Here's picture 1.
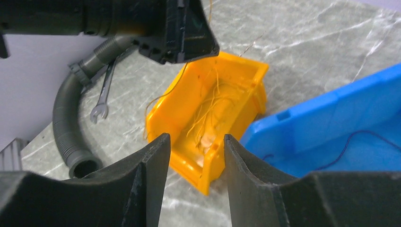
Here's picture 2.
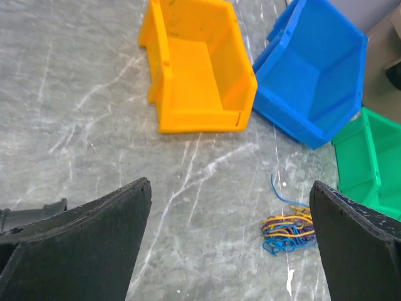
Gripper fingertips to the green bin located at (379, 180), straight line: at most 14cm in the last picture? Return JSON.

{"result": false}

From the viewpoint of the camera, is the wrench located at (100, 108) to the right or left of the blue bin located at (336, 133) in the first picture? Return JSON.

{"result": "left"}

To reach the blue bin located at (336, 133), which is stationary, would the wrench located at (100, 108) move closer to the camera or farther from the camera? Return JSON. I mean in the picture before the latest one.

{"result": "closer"}

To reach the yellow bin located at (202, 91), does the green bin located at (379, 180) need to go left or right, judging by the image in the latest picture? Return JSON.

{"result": "left"}

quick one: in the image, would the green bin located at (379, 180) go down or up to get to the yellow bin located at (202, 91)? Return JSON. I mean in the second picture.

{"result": "up"}

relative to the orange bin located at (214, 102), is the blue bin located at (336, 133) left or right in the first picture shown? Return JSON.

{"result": "right"}

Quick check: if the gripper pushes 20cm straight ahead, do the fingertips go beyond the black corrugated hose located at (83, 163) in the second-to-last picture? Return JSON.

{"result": true}

